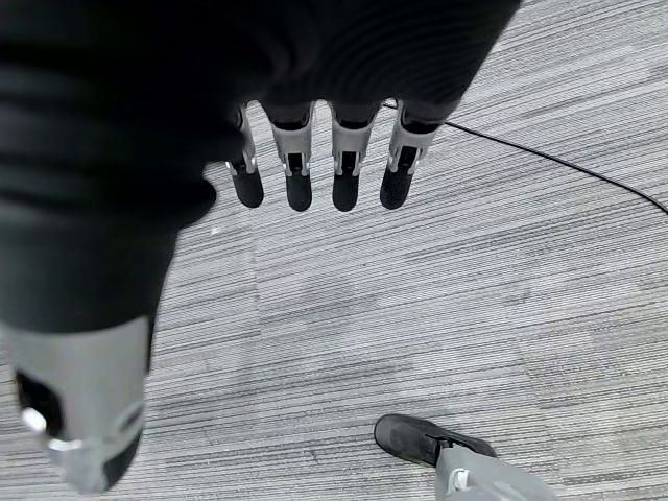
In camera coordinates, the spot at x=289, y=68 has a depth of 2.7 inches.
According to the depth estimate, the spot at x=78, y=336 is 2.4 inches from the camera.
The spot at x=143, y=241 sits 2.4 inches from the camera.
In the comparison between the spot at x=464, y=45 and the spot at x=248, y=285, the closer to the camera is the spot at x=464, y=45.
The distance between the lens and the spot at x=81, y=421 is 2.6 inches.
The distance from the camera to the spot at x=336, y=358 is 23.9 inches.
